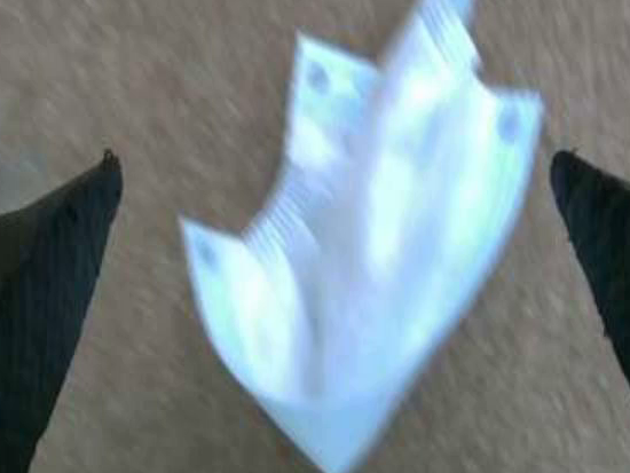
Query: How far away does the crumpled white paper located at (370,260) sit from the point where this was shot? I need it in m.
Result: About 0.214 meters
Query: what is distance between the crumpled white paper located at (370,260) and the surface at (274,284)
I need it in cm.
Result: About 3.8 centimeters
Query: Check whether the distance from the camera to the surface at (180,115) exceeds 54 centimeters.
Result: No
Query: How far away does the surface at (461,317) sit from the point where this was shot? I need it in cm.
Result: About 21.3 centimeters
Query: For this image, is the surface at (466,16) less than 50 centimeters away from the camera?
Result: Yes
